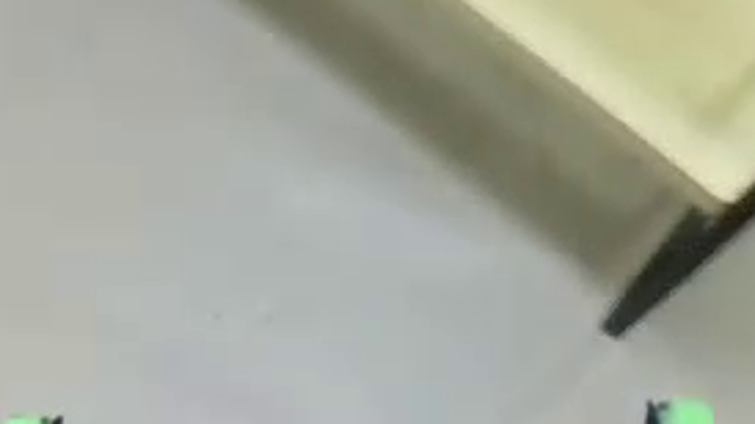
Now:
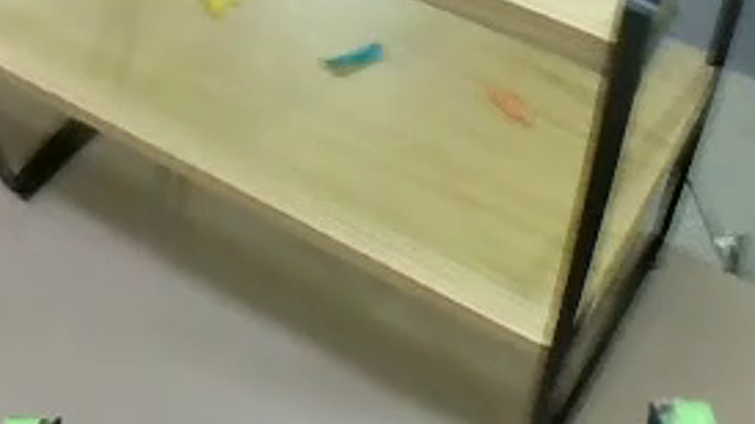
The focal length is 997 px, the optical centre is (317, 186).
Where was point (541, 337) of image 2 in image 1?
[725, 187]
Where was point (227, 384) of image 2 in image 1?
[290, 151]
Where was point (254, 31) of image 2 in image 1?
out of view
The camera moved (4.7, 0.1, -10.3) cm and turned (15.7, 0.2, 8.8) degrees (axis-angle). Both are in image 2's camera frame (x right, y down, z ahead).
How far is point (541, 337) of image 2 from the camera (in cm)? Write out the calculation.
In image 1: (725, 187)
Lens distortion: too large to triangulate
Estimated depth ≈ 41.4 cm
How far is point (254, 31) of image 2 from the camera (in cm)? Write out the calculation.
In image 1: out of view, so can't triangulate
Estimated depth ≈ 54.3 cm
